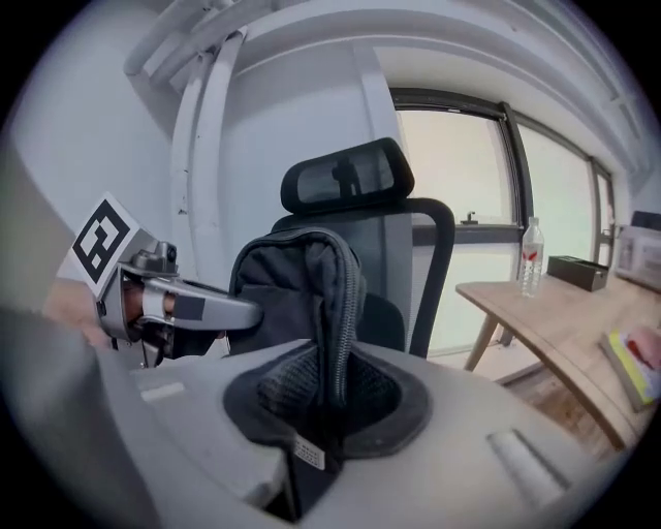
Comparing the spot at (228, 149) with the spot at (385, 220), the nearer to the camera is the spot at (385, 220).
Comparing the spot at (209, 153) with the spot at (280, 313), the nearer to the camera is the spot at (280, 313).
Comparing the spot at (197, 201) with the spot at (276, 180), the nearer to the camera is the spot at (197, 201).
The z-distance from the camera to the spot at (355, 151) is 37.5 cm.
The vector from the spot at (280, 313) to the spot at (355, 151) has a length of 44.3 cm.
